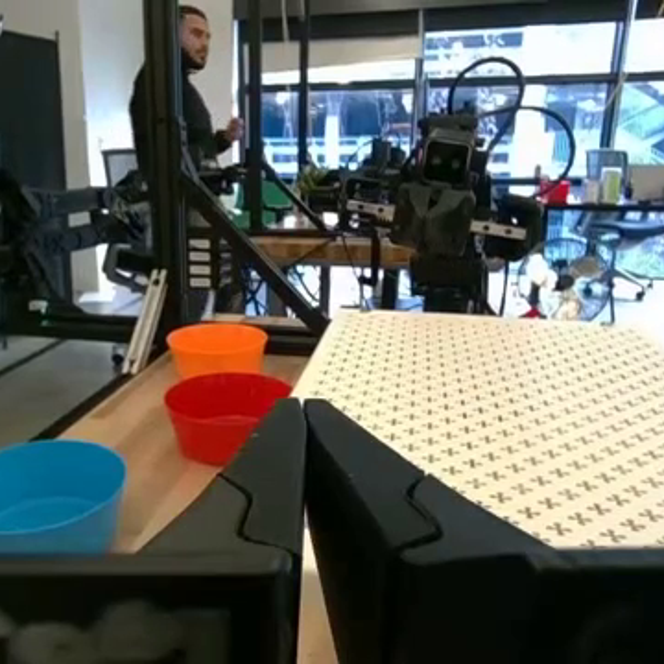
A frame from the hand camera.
Q: Please say if the white perforated board @ (557, 415) is on the left or right of the tool.
A: right
Q: Horizontal and vertical move so the jaws point at the blue bowl @ (28, 500), in centimetres? No need to be exact. Spell it out.
A: left: eighteen centimetres, down: twenty-two centimetres
Q: How much distance separates the camera from the white perforated board @ (557, 415), in centimetres? No need to be exact. Spell it out.
A: twenty-seven centimetres
Q: In gripper-forward terms, how far away is the blue bowl @ (28, 500) from the tips, in centimetres? No need to be exact. Spell it out.
A: twenty-seven centimetres
